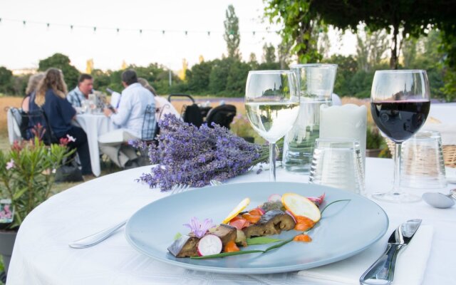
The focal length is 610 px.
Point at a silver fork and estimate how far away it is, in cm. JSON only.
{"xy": [114, 228], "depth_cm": 74.5}
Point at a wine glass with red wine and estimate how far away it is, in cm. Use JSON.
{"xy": [399, 115], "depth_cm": 88.3}
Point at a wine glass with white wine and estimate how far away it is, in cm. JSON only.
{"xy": [272, 107], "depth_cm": 87.4}
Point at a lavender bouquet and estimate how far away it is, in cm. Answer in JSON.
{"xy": [197, 154], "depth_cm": 101.2}
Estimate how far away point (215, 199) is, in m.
0.838
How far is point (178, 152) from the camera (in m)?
1.004
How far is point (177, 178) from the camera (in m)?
0.961
